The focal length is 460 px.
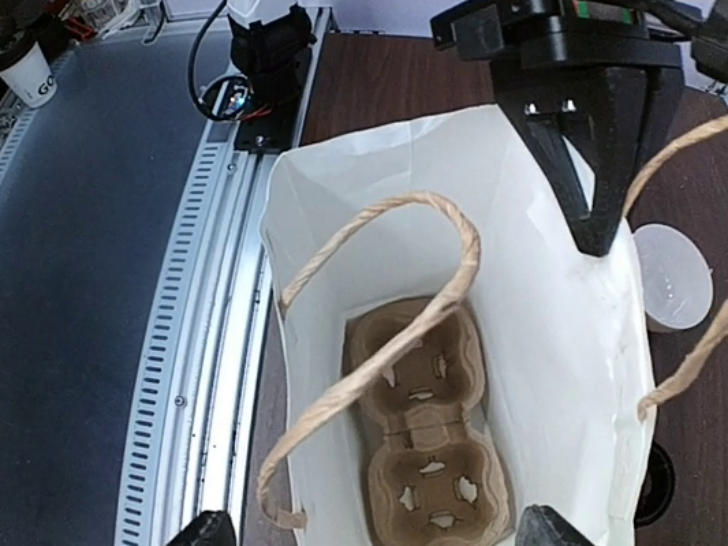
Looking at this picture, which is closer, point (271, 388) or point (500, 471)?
point (500, 471)

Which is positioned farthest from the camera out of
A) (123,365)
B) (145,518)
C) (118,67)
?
(118,67)

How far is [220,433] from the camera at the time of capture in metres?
0.402

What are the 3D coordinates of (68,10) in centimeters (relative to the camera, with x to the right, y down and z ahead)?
(-58.6, -52.9, 69.2)

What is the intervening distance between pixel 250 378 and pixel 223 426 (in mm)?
53

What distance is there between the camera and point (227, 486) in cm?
38.2

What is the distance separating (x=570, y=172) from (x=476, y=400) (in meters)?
0.228

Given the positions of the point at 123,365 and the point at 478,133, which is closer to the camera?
the point at 478,133

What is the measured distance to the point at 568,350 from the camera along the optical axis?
21.8cm

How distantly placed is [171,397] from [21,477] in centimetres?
21.1

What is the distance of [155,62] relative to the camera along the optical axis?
62.0cm

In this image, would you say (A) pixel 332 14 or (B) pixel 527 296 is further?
(A) pixel 332 14

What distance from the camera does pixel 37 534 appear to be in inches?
13.63

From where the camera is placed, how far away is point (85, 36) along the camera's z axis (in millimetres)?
661

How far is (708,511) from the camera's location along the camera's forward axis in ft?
1.159

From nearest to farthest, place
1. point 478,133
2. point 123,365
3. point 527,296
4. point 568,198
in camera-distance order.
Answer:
point 568,198 → point 478,133 → point 527,296 → point 123,365

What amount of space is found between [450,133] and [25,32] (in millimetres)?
708

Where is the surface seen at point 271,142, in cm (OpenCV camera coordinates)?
(-11.0, -15.6, 53.1)

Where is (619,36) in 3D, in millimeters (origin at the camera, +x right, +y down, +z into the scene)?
(81, -76, 119)

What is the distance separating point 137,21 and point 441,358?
2.503 feet

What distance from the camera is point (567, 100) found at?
14.5cm

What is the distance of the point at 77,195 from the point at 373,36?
1.564ft

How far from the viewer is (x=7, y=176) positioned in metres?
0.540
